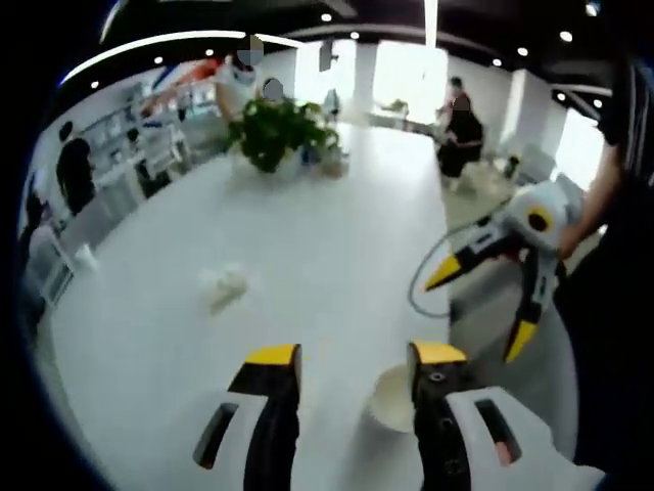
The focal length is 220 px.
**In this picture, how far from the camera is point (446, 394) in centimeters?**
roughly 6.2 cm

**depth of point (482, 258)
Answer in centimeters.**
roughly 21.8 cm

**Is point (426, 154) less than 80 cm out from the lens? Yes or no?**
no

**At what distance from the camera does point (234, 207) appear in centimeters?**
roughly 58.7 cm

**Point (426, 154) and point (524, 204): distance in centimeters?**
roughly 111.5 cm

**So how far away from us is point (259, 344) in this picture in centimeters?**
roughly 30.2 cm

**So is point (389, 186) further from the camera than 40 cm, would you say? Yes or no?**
yes

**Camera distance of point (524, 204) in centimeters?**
roughly 16.8 cm

